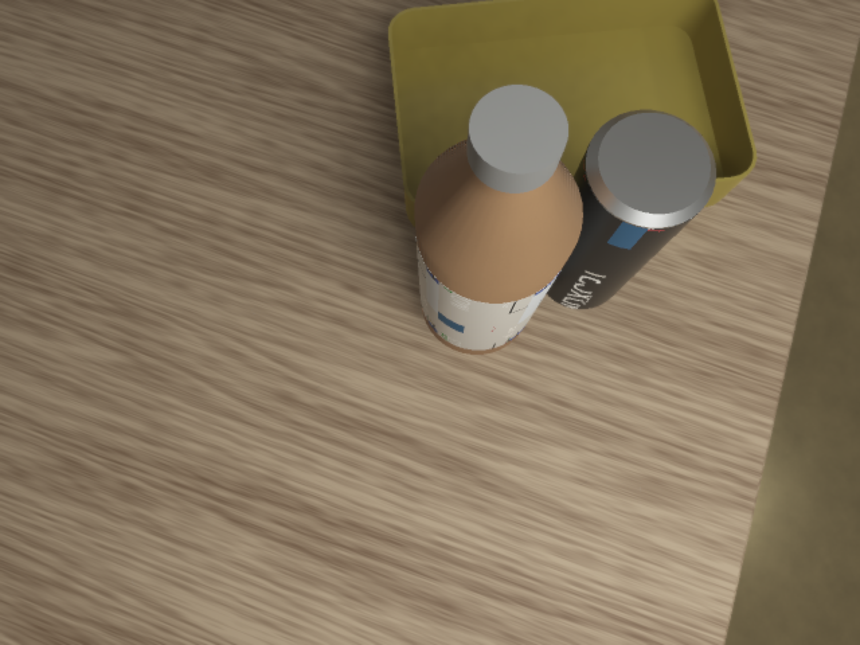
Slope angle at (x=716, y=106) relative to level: 90°
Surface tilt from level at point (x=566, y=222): 62°
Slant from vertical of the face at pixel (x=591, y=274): 0°
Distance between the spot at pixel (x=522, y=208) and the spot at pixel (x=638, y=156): 73 mm
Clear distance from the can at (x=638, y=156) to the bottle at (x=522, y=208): 6 mm
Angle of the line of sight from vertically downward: 14°
